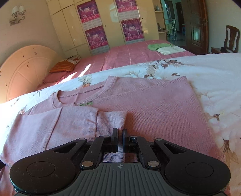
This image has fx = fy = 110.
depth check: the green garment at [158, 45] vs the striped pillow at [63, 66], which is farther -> The striped pillow.
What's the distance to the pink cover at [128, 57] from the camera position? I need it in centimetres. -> 115.1 cm.
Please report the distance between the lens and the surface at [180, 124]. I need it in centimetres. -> 15.1 cm.
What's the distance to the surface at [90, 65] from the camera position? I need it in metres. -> 1.395 m.
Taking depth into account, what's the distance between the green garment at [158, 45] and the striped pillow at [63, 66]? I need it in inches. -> 53.3 in.
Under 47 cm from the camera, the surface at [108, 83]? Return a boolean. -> True
